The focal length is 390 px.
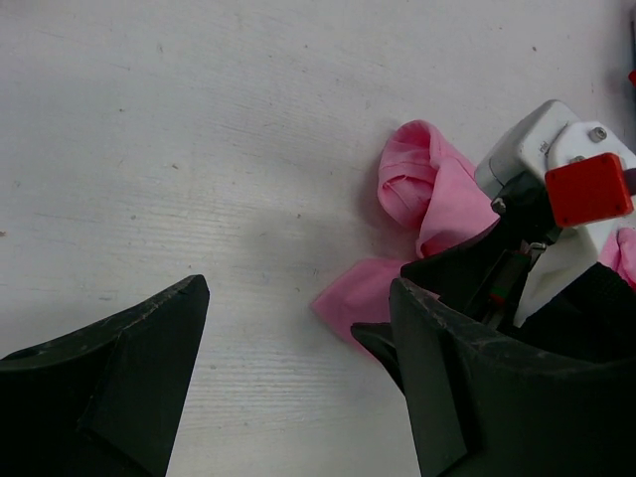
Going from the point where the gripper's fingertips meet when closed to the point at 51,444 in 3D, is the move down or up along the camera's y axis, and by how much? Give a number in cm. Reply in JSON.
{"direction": "down", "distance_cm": 1.8}

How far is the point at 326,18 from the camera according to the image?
32.1cm

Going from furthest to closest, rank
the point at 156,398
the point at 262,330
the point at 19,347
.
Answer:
the point at 262,330 > the point at 19,347 > the point at 156,398

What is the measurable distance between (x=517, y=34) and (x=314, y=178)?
1.031 feet

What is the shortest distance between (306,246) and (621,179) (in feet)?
0.68

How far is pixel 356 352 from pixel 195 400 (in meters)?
0.13

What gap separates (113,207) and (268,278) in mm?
112

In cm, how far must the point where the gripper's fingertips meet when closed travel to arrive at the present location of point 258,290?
13.5

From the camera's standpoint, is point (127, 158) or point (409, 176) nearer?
point (127, 158)

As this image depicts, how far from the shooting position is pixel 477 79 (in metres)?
0.39

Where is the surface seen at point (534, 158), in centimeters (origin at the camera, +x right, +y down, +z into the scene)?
(7.7, -2.9, 13.3)

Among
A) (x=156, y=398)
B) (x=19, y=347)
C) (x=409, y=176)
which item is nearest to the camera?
(x=156, y=398)

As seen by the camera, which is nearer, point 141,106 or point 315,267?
point 141,106

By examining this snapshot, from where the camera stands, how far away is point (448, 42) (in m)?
0.38

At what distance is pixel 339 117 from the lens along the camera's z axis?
319 mm

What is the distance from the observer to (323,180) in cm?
30.9

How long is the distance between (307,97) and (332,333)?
186 mm

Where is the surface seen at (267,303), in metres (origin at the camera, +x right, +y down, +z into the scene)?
(-0.031, 0.044, 0.281)

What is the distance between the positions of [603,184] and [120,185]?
0.806ft

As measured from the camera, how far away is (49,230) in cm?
22.7

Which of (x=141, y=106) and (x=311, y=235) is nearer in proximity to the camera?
(x=141, y=106)

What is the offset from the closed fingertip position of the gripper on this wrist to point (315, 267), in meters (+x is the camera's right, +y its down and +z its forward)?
(0.009, 0.003, 0.150)

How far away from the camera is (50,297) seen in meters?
0.23

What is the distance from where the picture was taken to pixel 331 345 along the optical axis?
30.0 cm

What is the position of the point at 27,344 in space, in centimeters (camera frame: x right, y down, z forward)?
(-16.0, 5.8, 21.9)

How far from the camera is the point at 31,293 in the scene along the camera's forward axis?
221 millimetres

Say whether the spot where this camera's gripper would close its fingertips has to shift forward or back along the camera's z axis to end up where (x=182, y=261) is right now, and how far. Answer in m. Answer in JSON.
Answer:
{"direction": "forward", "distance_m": 0.109}
